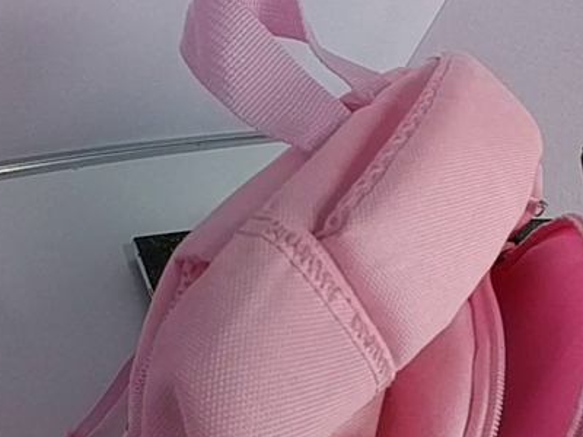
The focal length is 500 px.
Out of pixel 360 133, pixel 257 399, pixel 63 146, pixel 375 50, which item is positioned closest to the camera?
pixel 257 399

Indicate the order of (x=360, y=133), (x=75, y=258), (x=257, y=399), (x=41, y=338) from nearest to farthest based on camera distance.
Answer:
1. (x=257, y=399)
2. (x=360, y=133)
3. (x=41, y=338)
4. (x=75, y=258)

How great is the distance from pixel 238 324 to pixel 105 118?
618 millimetres

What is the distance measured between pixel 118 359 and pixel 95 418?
70 mm

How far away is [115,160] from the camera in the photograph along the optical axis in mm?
655

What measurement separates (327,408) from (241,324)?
2.3 cm

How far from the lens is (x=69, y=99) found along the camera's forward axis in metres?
0.570

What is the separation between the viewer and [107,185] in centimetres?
60.9

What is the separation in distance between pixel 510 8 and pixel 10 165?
85.6 cm

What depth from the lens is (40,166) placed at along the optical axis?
1.934 ft

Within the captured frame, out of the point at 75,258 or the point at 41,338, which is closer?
the point at 41,338

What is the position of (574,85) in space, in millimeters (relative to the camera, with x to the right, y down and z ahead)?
(487, -227, 738)

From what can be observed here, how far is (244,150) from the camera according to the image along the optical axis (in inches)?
30.69

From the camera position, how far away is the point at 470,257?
0.111 m

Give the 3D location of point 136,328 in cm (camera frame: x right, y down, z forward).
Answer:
(-16.1, 11.5, 49.1)

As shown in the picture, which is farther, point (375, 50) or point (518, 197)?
point (375, 50)

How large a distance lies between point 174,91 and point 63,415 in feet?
1.499

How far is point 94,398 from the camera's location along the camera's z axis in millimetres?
418

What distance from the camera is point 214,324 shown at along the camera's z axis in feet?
0.281

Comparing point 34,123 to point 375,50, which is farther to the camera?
point 375,50

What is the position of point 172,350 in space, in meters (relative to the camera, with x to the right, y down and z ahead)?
(-0.021, 0.024, 0.086)

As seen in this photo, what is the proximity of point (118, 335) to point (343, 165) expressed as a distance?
0.430 m

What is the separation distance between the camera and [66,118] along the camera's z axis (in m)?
0.589
